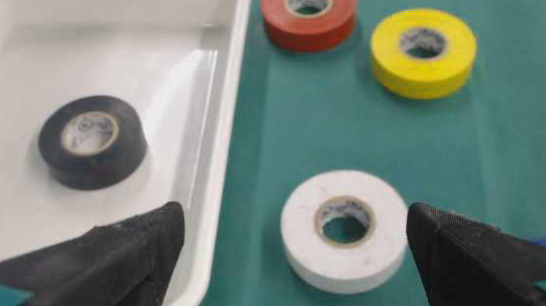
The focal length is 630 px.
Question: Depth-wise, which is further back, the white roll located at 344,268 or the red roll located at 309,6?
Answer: the red roll

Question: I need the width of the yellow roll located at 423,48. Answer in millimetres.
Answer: 72 millimetres

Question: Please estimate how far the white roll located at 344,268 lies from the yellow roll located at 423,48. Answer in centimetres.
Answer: 20.7 centimetres

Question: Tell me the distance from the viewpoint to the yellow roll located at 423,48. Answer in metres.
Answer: 0.477 metres

